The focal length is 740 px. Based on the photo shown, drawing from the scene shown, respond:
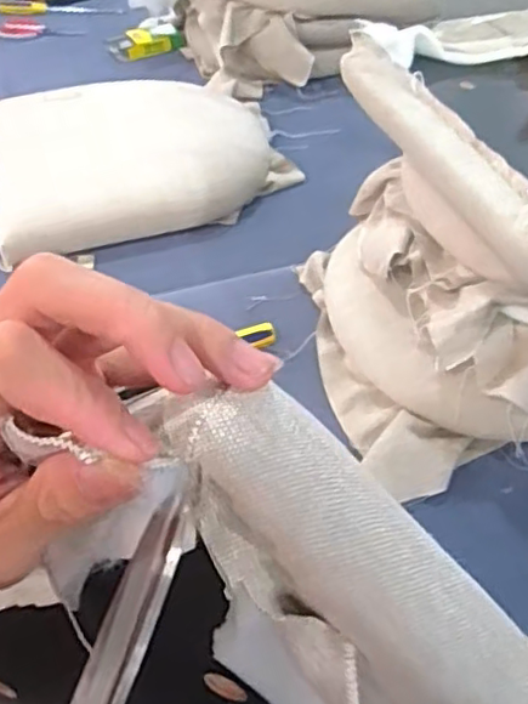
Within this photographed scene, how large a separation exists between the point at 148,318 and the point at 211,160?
104.5cm

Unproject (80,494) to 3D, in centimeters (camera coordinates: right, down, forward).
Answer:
(-4.9, 3.8, 20.5)

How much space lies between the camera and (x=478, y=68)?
0.962 meters

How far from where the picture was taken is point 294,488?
213 mm

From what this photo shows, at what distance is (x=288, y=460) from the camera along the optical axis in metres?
0.213

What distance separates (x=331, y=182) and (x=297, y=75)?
1.049 feet

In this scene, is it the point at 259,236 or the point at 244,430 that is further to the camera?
the point at 259,236

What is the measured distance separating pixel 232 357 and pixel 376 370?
0.724m

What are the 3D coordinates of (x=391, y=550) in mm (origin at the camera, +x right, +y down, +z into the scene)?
(40, 62, 232)

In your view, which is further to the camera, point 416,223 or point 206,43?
point 206,43

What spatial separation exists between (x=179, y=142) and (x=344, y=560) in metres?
1.092

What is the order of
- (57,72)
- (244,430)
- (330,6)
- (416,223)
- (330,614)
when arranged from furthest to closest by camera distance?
1. (57,72)
2. (330,6)
3. (416,223)
4. (330,614)
5. (244,430)

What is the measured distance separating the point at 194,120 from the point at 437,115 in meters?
0.563

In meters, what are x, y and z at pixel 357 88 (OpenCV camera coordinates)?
(0.120, -0.337, 0.920)

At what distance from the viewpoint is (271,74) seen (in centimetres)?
148.8

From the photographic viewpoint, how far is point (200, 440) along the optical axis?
203 millimetres

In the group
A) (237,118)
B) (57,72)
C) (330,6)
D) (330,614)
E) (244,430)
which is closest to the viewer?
(244,430)

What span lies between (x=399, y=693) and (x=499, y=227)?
21.87 inches

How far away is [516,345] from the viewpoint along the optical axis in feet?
2.642

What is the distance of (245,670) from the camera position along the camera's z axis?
0.865ft

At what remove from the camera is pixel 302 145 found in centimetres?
136.7

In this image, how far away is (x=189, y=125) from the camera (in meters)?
1.263

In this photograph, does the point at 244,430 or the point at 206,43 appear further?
the point at 206,43
